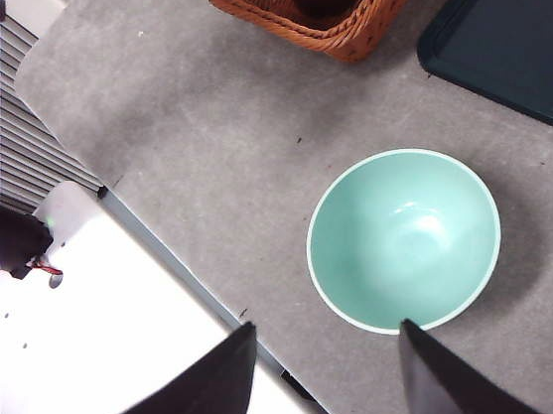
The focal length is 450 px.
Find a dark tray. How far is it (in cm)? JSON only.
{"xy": [550, 55], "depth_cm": 33.2}
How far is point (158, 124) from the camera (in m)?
0.479
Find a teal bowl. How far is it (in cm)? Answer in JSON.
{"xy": [404, 234], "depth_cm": 33.0}
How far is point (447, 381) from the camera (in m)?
0.087
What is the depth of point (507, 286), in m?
0.294
